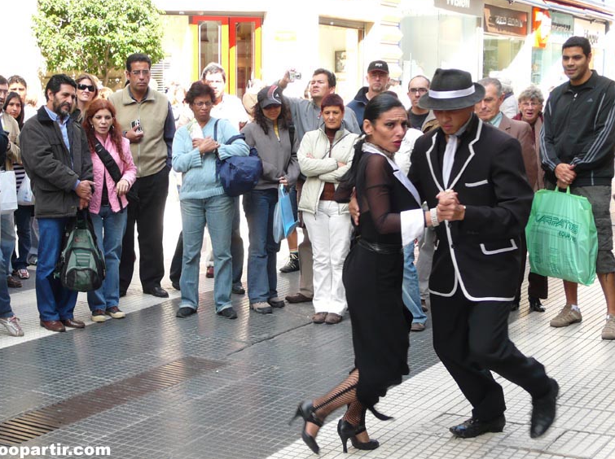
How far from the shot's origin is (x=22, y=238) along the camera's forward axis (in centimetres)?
973

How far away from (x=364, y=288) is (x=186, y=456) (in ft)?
3.99

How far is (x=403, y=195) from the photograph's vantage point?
15.4 feet

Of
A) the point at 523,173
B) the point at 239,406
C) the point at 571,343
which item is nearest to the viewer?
the point at 523,173

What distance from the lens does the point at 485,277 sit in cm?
462

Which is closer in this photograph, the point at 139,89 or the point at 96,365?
the point at 96,365

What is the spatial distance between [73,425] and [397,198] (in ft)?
7.20

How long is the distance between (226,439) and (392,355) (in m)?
1.02

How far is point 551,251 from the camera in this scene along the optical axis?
712cm

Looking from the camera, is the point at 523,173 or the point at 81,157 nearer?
the point at 523,173

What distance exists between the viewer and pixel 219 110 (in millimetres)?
9935

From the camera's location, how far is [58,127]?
24.1 feet

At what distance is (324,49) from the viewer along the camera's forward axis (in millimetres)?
22417

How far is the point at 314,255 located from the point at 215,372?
1880 millimetres

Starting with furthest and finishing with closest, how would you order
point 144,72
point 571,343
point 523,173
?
point 144,72 → point 571,343 → point 523,173

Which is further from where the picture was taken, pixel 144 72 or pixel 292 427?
pixel 144 72

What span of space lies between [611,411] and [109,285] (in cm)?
421

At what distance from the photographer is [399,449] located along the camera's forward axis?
4.87 m

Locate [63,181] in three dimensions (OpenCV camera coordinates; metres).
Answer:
(-1.80, -0.35, 7.22)

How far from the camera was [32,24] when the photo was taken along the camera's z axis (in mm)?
19751

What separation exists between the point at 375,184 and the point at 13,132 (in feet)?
18.1

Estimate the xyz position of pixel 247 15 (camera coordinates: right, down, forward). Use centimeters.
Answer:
(-133, -471, 2154)

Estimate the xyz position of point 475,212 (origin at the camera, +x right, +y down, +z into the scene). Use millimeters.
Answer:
(764, -76, 4458)
